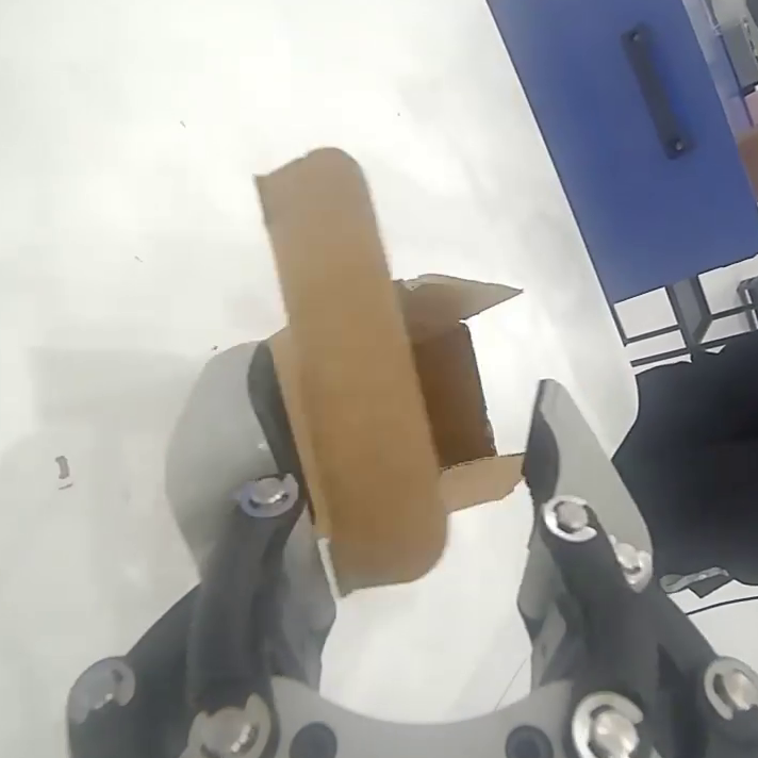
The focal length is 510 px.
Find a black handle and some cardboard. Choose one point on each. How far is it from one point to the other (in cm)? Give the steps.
Black handle: at (636, 39), depth: about 51.3 cm
Cardboard: at (375, 363), depth: about 8.5 cm
Offset across the image: about 43.0 cm
Depth offset = 51.3 - 8.5 = 42.8 cm
Total distance = sqrt(offset across the image^2 + depth offset^2) = sqrt(43.0^2 + 42.8^2) = 60.7 cm
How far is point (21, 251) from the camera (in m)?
0.182
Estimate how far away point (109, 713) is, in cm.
6.2
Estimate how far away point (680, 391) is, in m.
0.780
